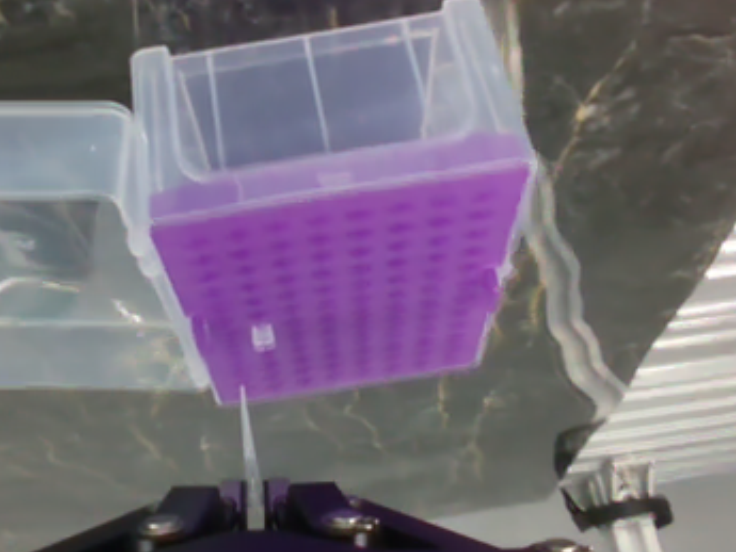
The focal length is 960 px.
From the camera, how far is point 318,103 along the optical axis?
20.8cm

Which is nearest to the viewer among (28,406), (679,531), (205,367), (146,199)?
(146,199)

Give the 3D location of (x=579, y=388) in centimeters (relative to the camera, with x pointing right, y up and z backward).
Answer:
(10.7, -5.8, -51.3)

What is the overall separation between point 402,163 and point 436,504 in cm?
56.3

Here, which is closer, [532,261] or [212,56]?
[212,56]

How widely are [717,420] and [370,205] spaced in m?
0.492

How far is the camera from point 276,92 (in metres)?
0.209

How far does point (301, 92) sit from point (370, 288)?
5.5 cm

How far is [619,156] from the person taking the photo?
0.297 m

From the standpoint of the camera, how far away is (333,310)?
0.816 ft

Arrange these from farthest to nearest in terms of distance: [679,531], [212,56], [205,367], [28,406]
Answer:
[679,531] > [28,406] > [205,367] > [212,56]

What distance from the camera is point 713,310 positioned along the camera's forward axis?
0.439 meters

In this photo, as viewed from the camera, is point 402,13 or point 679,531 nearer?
point 402,13

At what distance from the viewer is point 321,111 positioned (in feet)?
0.676

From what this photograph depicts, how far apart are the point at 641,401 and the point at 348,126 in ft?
1.323

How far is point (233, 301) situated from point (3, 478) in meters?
0.316

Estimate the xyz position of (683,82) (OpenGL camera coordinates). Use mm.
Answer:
(84, 52, -267)

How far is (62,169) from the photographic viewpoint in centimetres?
19.5

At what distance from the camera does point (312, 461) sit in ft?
1.833

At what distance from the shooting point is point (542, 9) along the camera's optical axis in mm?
226

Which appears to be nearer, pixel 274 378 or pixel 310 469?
pixel 274 378

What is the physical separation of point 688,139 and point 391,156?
13.3cm

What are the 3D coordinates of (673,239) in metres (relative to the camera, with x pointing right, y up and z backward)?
(0.109, 0.013, -0.361)
